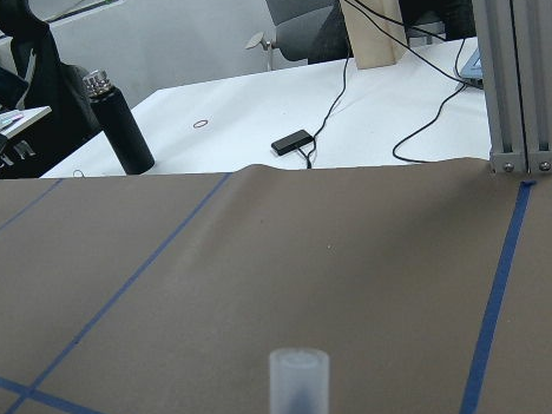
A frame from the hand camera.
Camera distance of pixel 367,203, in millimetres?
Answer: 609 millimetres.
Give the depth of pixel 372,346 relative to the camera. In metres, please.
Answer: 0.437 metres.
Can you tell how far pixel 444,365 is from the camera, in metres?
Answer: 0.401 metres.
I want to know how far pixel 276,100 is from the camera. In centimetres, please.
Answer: 129.3 centimetres.
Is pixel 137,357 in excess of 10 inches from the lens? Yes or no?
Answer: Yes.
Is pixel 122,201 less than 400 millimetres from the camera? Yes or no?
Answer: No.
